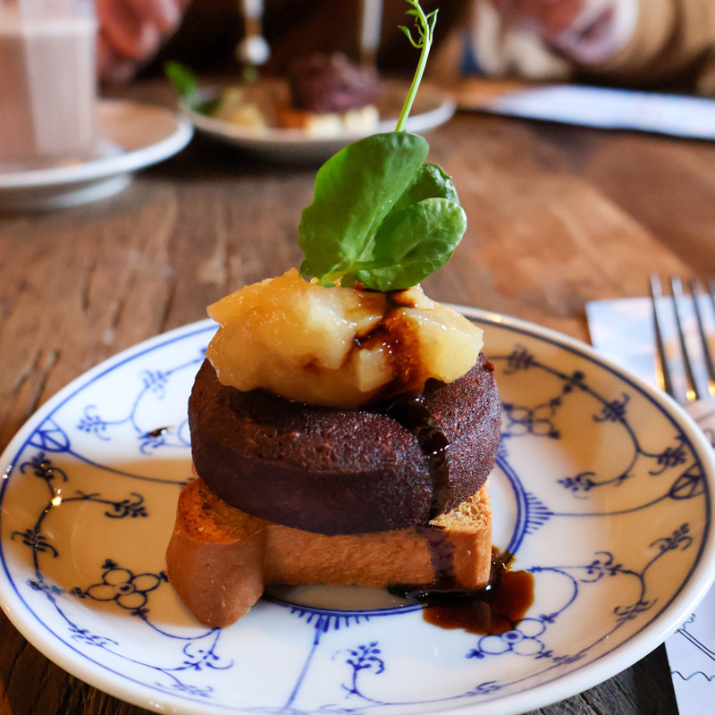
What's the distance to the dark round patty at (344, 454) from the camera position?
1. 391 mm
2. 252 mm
2
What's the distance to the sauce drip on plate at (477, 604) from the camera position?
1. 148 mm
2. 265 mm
2
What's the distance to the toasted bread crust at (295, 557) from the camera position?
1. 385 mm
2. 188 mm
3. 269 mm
3
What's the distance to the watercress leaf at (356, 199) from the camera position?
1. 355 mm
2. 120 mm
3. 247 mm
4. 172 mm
3
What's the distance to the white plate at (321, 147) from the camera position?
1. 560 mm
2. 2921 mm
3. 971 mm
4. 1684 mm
1
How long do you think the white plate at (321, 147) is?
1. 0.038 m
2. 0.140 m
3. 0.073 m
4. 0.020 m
2
